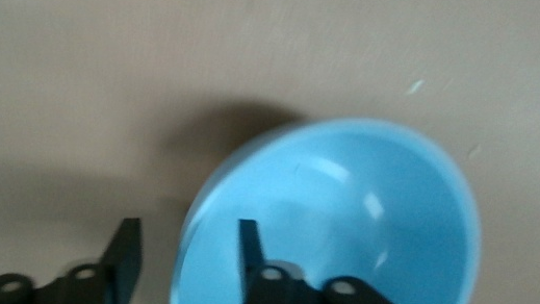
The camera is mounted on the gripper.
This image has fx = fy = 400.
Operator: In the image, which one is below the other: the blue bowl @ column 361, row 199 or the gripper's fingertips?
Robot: The gripper's fingertips
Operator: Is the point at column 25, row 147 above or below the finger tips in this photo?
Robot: Above
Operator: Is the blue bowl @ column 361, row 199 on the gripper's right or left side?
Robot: Right
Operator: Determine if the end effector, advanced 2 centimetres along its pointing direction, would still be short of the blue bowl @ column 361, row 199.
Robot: Yes
